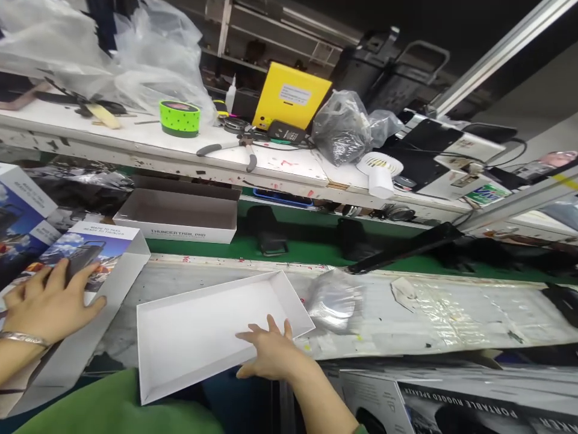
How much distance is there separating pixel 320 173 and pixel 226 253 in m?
0.48

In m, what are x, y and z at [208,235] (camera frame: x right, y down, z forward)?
(-0.274, 0.084, 0.606)

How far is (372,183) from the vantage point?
0.39 meters

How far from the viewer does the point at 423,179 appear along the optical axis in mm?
455

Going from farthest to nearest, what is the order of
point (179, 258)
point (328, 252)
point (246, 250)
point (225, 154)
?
point (328, 252)
point (246, 250)
point (179, 258)
point (225, 154)

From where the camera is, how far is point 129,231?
14.74 inches

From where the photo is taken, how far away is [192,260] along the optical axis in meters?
0.57

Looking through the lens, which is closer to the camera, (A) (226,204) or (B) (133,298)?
(B) (133,298)

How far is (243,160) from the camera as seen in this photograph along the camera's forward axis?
300 millimetres

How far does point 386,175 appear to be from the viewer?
16.67 inches

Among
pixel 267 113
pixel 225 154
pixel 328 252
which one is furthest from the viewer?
pixel 328 252

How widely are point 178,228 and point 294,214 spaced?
0.50 metres

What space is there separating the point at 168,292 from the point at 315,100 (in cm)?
70.1

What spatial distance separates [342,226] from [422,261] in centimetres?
49.7

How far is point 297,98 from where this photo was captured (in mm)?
397

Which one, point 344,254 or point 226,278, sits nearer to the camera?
point 226,278

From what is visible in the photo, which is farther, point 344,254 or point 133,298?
point 344,254

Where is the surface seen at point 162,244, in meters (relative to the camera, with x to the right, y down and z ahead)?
(-0.431, 0.123, 0.581)

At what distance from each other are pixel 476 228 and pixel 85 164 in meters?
1.32

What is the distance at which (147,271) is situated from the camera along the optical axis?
0.48 metres

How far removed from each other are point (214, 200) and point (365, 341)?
768mm

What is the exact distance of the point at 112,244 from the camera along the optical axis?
34.4 cm

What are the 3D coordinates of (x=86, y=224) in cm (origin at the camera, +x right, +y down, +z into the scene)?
(-44.0, 2.0, 34.8)
